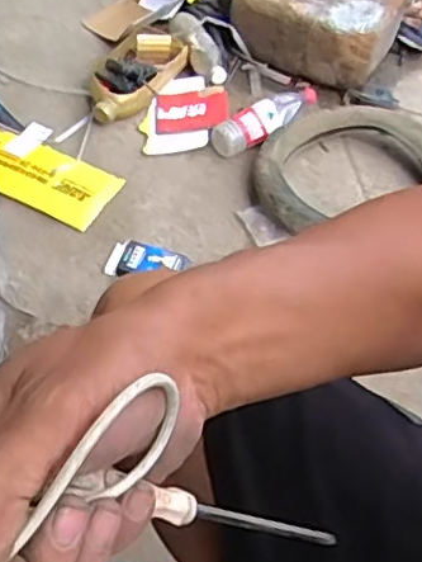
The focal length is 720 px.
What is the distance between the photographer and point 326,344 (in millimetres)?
360

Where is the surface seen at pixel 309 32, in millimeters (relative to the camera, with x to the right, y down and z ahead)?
(192, -479, 1361)

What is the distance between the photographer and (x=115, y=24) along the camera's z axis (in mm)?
1544

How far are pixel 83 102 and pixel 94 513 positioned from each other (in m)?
1.267

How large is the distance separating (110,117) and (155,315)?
1.132m

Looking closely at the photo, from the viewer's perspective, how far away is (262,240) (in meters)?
1.244

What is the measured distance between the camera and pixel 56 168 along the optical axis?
1.323 metres

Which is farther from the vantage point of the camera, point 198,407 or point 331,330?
point 331,330

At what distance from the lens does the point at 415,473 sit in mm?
518

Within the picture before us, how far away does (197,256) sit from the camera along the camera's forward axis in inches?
48.36

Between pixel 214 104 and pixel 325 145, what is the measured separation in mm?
233

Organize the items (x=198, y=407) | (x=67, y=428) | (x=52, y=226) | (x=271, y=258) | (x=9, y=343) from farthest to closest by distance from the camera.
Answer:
(x=52, y=226), (x=9, y=343), (x=271, y=258), (x=198, y=407), (x=67, y=428)

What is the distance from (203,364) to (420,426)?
0.293 meters

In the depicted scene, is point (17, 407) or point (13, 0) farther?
point (13, 0)

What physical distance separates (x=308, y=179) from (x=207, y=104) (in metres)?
0.267

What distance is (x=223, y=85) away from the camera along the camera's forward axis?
1418 mm

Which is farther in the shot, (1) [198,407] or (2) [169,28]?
(2) [169,28]

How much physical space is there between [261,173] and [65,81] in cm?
52.2

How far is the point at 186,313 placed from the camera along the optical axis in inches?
12.36

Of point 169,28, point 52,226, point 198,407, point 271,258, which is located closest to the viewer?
point 198,407

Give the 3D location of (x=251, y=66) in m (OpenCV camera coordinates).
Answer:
(0.087, -0.452, 1.490)

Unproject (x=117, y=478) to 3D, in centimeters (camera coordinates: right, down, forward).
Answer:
(-3.8, 7.8, 29.5)

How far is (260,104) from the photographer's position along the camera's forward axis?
1334 mm
